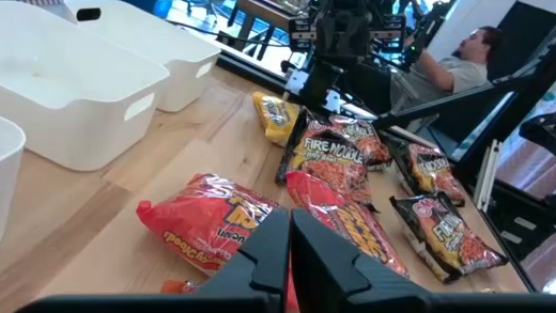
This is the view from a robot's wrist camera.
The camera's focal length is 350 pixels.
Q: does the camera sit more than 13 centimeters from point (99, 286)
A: yes
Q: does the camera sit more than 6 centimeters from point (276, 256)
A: yes
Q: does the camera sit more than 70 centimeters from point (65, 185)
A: no
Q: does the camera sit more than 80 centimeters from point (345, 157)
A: no
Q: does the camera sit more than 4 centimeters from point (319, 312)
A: yes
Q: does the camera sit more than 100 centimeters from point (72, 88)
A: no
